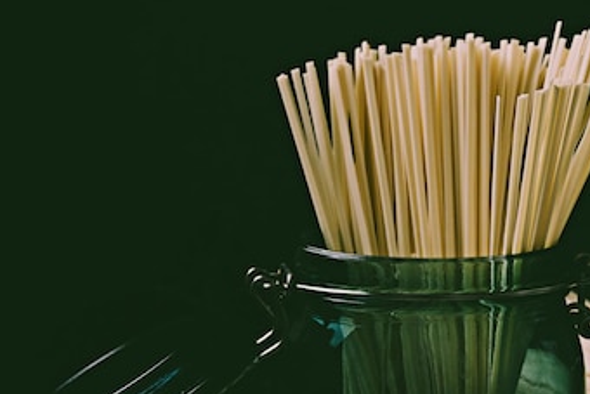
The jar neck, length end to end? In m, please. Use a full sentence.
Tip to tip, the jar neck measures about 0.103 m.

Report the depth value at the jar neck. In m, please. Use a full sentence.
Looking through the camera, the jar neck is about 0.916 m away.

